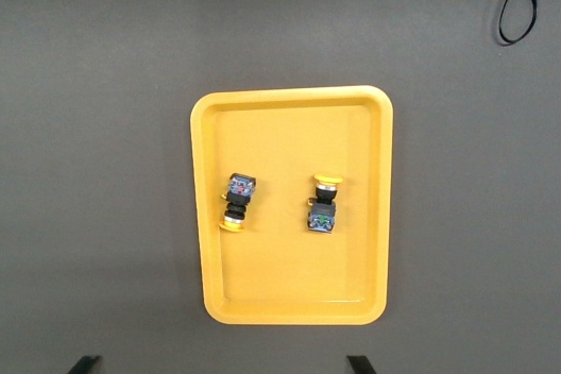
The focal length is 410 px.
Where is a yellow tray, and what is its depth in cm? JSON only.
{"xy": [275, 272], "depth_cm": 61.7}
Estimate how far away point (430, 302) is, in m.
0.60
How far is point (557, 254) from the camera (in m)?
0.57
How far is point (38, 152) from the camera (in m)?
0.62
